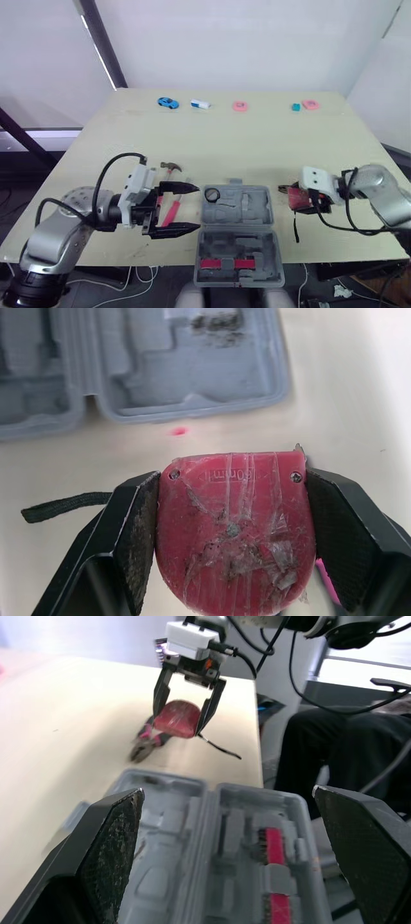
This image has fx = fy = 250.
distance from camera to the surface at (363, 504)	2.6 inches
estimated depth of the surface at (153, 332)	6.9 inches
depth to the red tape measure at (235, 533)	3.3 inches
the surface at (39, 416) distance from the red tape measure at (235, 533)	5.7 inches
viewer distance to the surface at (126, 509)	2.6 inches
